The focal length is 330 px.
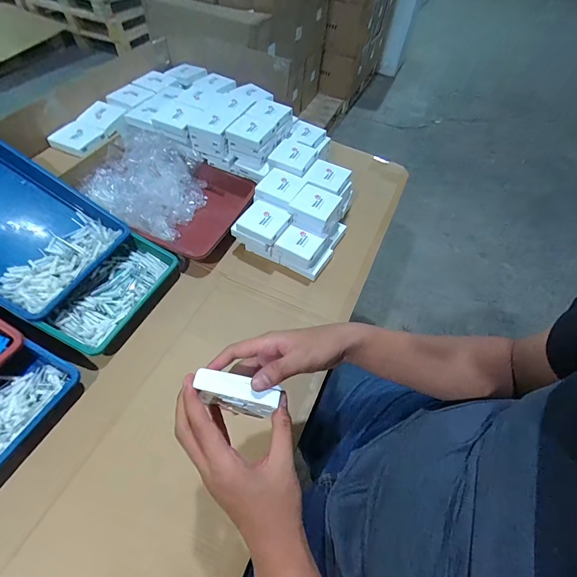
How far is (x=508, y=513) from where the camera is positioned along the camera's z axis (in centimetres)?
23.6

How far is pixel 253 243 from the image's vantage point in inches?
27.12

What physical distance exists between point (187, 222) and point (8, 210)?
0.318 meters

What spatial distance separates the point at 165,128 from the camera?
0.741m

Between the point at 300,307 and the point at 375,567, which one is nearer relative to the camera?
the point at 375,567

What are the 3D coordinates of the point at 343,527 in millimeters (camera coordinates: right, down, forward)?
(57, 246, 337)

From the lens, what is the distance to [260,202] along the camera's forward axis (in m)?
0.691

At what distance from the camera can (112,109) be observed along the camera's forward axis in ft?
2.536

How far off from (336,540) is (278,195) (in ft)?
1.899

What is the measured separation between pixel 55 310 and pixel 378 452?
564 millimetres

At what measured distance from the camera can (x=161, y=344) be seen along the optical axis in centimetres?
57.7

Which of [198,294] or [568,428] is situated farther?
[198,294]

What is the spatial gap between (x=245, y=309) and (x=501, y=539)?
1.635 ft

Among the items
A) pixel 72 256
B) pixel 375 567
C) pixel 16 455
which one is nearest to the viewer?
pixel 375 567

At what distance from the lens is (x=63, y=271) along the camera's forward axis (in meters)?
0.580

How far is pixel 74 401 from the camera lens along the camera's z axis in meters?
0.517

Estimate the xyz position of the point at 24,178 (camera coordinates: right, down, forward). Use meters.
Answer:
(-0.502, -0.209, 0.622)

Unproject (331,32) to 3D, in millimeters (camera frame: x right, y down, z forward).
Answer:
(230, -1366, 1750)

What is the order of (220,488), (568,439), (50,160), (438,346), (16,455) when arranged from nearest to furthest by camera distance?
1. (568,439)
2. (220,488)
3. (438,346)
4. (16,455)
5. (50,160)

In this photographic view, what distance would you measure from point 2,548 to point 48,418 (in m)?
0.153

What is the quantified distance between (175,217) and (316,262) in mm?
335

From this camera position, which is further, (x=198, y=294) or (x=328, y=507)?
(x=198, y=294)

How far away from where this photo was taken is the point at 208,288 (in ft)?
2.168
